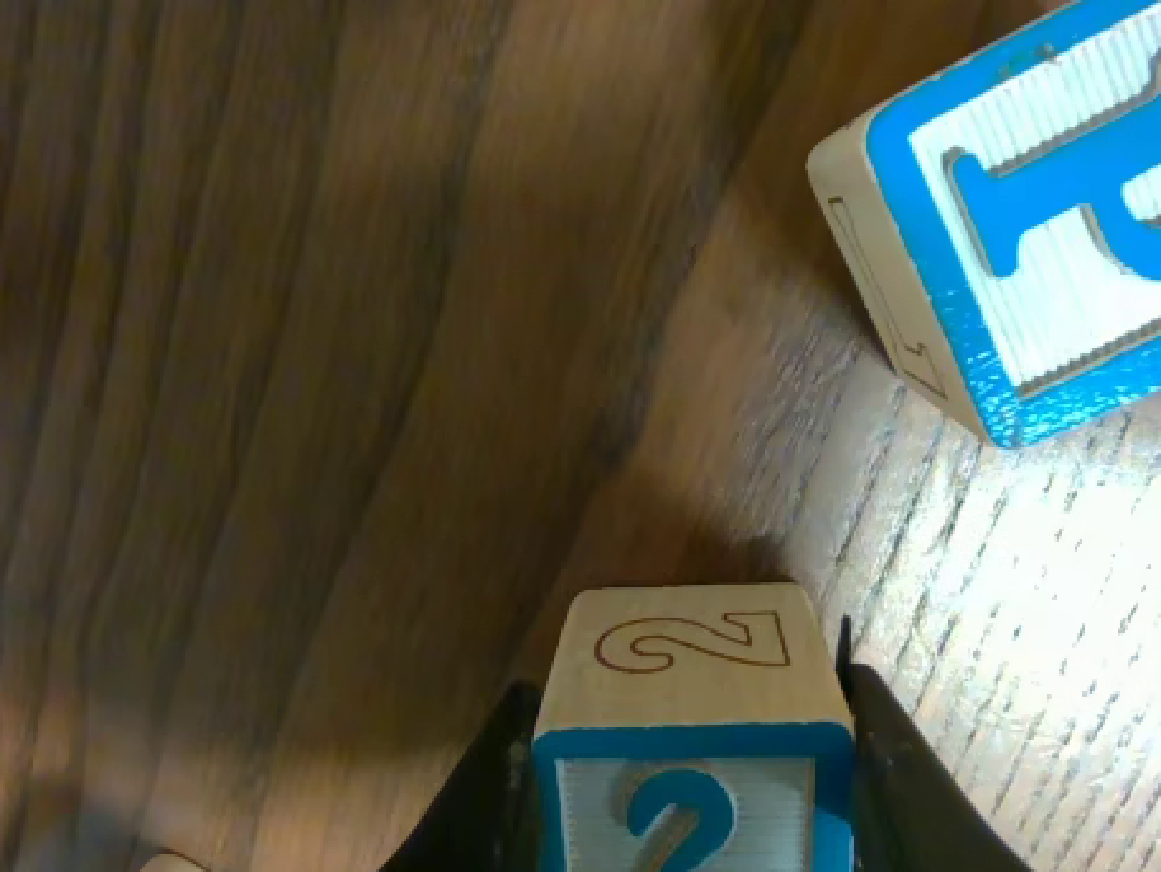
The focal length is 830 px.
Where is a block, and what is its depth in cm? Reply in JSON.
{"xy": [692, 748], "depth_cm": 7.7}
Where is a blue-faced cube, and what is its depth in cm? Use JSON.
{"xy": [1075, 199], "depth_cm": 6.1}
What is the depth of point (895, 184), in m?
0.061
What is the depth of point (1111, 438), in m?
0.097
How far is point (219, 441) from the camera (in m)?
0.100
